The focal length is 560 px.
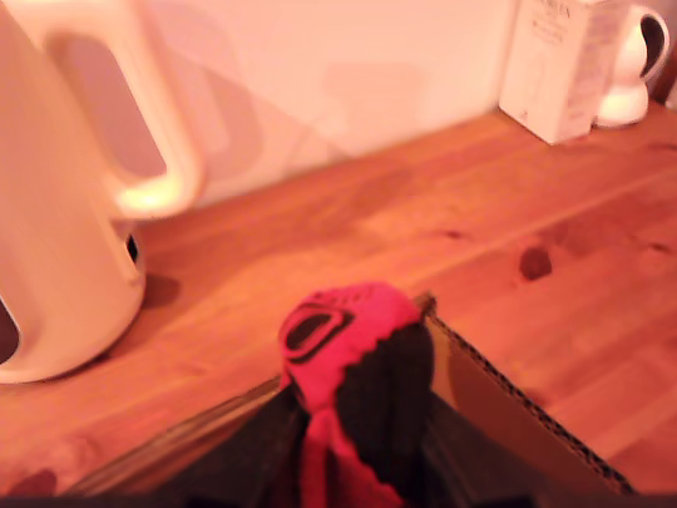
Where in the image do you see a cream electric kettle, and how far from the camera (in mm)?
(15, 179), 303 mm

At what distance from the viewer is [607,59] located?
559mm

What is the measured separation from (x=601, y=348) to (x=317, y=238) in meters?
0.25

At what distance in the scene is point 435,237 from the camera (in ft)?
1.68

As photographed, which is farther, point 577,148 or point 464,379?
point 577,148

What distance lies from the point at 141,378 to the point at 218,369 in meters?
0.06

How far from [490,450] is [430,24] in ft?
1.72

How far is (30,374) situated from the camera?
1.250ft

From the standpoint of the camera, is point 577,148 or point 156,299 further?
point 577,148

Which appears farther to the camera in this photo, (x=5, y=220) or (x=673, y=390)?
(x=673, y=390)

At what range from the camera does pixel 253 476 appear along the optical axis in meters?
0.08

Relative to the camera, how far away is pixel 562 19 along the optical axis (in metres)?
0.53

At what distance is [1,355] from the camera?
347 mm

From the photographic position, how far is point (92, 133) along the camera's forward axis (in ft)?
1.08

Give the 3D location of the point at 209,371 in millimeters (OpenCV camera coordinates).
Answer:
(-94, 86, 410)

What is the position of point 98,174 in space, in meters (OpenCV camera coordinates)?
(-0.147, -0.048, 0.346)

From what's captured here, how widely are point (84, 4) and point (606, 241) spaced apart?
0.44m

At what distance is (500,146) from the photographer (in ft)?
2.01
